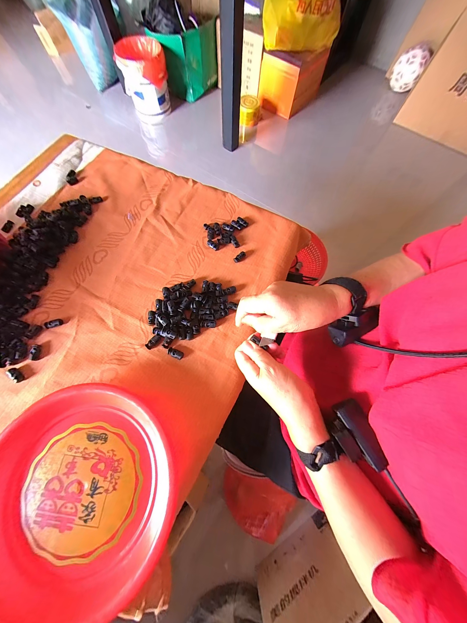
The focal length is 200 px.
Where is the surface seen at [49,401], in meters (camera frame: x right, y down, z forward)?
(-0.267, 0.131, 0.292)

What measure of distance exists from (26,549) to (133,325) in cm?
30.9

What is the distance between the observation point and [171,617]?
2.078 ft

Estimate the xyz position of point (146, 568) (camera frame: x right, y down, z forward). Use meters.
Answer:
(-0.101, 0.298, 0.234)

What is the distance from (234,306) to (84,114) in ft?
6.00

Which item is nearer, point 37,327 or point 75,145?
point 37,327

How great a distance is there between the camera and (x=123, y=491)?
0.28m

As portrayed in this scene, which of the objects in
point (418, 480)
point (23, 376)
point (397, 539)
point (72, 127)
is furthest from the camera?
point (72, 127)

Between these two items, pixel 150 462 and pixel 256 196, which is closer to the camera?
pixel 150 462

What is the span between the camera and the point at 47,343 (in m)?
0.36

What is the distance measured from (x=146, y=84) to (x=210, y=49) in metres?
0.44

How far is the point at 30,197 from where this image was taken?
463mm

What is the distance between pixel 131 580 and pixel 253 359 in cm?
29.1

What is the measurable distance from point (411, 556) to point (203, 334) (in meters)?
0.35

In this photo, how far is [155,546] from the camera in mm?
241

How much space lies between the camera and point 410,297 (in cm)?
25.0

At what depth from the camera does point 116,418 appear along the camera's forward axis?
1.000 feet

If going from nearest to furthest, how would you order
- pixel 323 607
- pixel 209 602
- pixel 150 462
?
pixel 150 462, pixel 323 607, pixel 209 602

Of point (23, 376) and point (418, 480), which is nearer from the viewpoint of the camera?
point (418, 480)

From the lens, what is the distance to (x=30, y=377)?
33.8cm

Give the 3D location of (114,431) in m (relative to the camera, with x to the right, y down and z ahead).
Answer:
(-0.178, 0.178, 0.300)

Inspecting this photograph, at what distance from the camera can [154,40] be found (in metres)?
1.08

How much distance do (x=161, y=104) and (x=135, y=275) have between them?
1.49 meters
